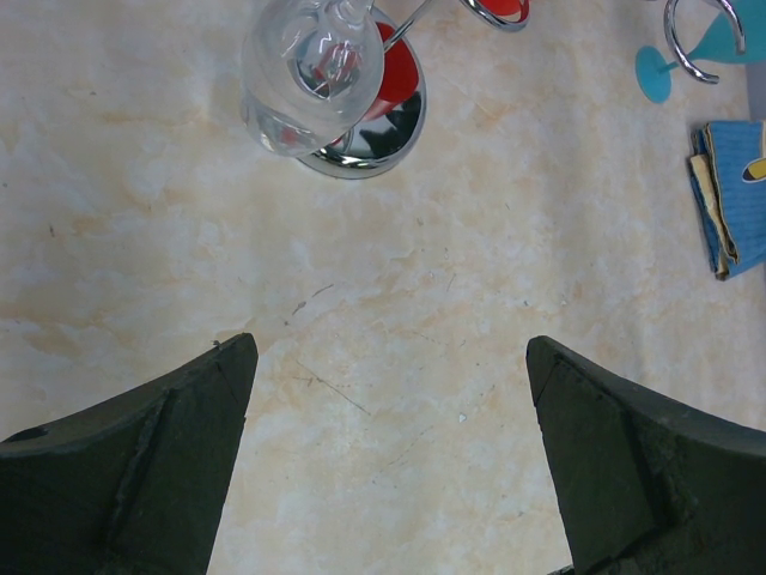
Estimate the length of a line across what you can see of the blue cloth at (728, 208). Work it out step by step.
Physical size ≈ 21.1 cm
Opposite edges: (728, 121), (728, 277)
Size in the image = 277 − 121 = 156 px
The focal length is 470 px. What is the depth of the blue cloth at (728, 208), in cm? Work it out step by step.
Depth = focal length × physical size ÷ size in the image = 470 × 21.1 ÷ 156 = 63.6 cm
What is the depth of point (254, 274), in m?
0.334
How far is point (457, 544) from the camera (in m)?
0.401
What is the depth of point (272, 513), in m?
0.328
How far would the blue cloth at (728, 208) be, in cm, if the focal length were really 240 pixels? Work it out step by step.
Depth = focal length × physical size ÷ size in the image = 240 × 21.1 ÷ 156 = 32.5 cm
